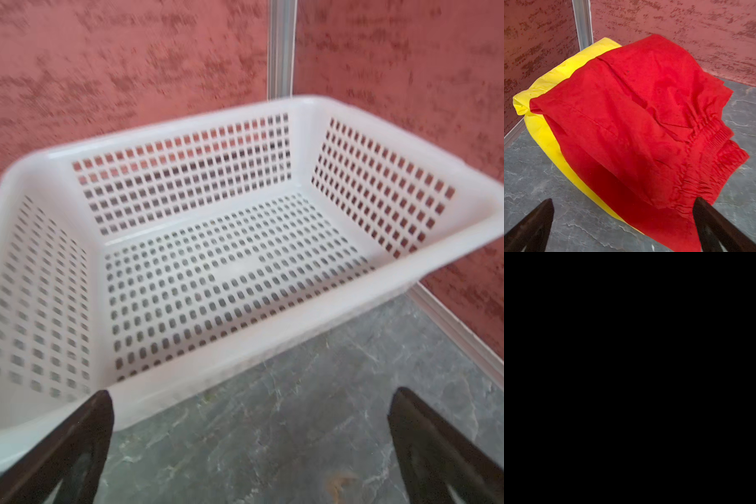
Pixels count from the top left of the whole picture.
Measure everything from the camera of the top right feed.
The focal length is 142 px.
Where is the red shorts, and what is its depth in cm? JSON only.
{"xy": [641, 130], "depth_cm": 17.1}
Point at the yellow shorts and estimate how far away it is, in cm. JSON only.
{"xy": [541, 130], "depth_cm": 21.4}
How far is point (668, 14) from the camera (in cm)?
35.0
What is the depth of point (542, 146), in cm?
20.9
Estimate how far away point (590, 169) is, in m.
0.178
